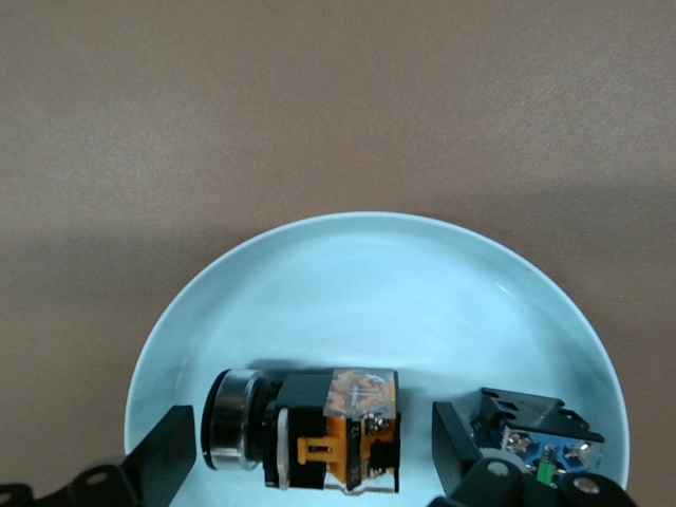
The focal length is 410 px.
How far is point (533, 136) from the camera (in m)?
0.147
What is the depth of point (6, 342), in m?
0.173
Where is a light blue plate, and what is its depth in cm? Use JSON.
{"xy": [418, 296], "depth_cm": 15.4}
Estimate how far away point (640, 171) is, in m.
0.147
